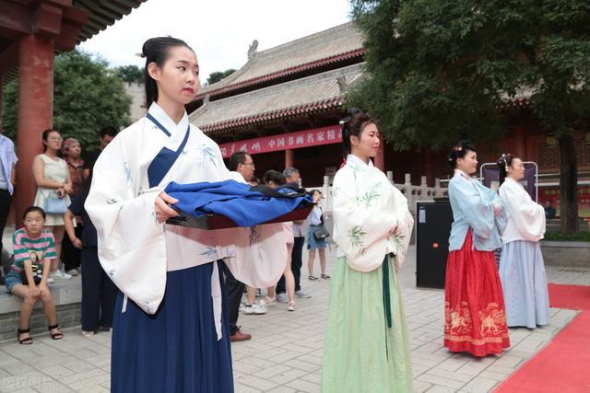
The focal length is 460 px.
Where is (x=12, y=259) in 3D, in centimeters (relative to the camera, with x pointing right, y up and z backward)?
(-326, -72, -526)

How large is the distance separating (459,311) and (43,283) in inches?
152

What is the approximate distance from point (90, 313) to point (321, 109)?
37.1 feet

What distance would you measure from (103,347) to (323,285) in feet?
13.6

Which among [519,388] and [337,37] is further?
[337,37]

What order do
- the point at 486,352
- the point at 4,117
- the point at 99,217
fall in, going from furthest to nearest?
the point at 4,117 → the point at 486,352 → the point at 99,217

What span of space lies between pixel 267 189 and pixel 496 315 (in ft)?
10.3

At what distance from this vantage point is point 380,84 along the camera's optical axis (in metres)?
10.0

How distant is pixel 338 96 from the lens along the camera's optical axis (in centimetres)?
1459

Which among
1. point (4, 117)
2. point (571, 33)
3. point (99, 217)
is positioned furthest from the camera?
point (4, 117)

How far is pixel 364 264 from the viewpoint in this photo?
274 centimetres

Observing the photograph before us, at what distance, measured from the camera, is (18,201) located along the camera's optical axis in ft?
18.0

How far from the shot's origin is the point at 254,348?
4.27 m

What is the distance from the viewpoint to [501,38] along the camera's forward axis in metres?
8.15

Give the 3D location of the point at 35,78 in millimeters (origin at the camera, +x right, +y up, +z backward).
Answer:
(-3121, 1419, -5488)

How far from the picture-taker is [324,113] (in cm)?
1556

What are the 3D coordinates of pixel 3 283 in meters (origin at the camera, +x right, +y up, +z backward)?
(-3.20, -0.95, -5.01)

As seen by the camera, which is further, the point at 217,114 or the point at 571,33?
the point at 217,114

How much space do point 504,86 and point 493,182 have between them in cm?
209

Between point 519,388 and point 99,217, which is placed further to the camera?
point 519,388

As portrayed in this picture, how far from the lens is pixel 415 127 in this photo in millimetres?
9297

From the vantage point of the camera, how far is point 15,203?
219 inches

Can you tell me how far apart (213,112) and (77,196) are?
1834 centimetres
